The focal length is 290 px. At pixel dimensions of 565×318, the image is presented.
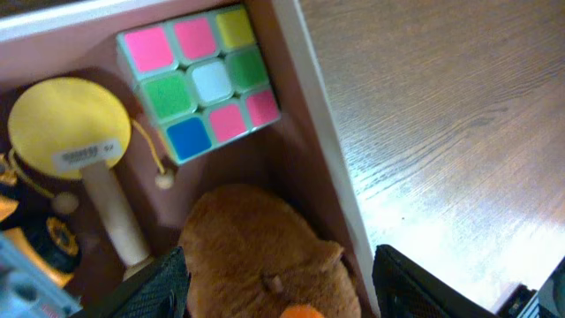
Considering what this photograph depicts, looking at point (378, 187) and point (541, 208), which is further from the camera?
point (541, 208)

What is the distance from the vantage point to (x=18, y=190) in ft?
0.43

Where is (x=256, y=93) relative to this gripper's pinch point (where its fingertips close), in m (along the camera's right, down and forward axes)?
(-0.012, -0.066, 0.042)

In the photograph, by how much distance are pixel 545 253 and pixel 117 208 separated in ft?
2.26

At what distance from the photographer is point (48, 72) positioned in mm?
142

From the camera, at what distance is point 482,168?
14.49 inches

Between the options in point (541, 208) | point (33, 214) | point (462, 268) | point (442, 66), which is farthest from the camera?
point (541, 208)

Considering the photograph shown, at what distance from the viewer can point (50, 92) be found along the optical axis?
0.443 feet

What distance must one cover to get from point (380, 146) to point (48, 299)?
0.820ft

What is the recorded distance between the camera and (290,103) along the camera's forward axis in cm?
13.9

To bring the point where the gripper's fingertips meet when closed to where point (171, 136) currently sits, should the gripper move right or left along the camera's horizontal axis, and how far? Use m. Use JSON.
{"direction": "left", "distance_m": 0.046}

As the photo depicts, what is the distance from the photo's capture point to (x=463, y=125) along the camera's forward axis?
1.093ft

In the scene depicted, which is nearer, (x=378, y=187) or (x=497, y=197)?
(x=378, y=187)

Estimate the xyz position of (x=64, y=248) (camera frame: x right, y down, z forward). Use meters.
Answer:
(-0.103, 0.042, 0.133)

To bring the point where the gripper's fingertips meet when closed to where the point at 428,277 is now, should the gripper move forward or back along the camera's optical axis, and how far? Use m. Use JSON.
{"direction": "back", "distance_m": 0.026}

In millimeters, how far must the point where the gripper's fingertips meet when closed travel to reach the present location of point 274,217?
61

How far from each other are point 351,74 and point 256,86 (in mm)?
130

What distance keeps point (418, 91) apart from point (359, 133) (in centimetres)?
8.7

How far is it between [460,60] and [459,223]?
0.20 metres

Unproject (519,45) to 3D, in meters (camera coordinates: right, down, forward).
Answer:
(0.312, -0.151, 0.375)

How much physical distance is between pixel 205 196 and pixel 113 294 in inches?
4.60

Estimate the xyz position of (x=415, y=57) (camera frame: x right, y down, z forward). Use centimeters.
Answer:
(12.8, -9.9, 27.6)

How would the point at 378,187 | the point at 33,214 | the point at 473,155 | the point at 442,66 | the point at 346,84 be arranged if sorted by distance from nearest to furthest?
the point at 33,214, the point at 346,84, the point at 378,187, the point at 442,66, the point at 473,155

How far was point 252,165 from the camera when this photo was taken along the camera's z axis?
0.20 m

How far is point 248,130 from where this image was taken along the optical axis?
138 mm

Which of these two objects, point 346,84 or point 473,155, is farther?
point 473,155

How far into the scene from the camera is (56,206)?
0.466ft
